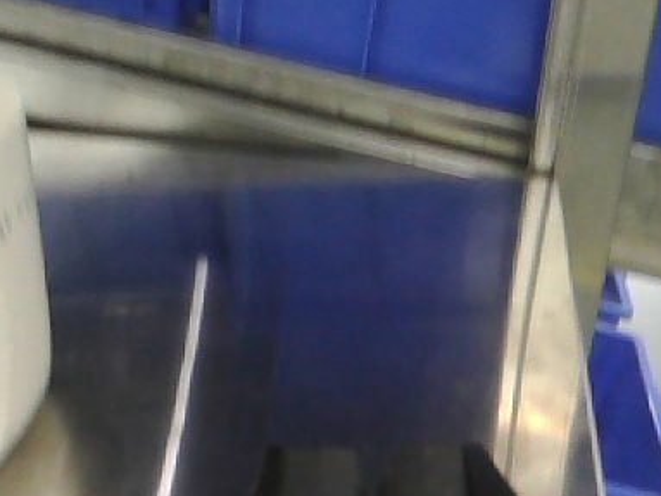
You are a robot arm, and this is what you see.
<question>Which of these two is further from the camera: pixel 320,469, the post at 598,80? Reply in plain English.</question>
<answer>Probably the post at 598,80.</answer>
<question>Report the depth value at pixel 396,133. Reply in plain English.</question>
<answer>Pixel 396,133 sits about 0.610 meters away.</answer>
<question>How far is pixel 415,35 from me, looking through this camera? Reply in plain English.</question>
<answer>0.621 meters.</answer>
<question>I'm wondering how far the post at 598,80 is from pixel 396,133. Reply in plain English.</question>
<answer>Somewhere around 0.144 meters.</answer>
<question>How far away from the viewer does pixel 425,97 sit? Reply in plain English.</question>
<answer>The camera is 0.607 meters from pixel 425,97.</answer>
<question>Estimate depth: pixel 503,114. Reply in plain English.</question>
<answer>0.597 meters from the camera.</answer>
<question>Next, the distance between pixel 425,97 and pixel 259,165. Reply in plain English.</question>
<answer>Just about 0.127 meters.</answer>
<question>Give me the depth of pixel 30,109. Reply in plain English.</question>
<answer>Somewhere near 0.618 meters.</answer>
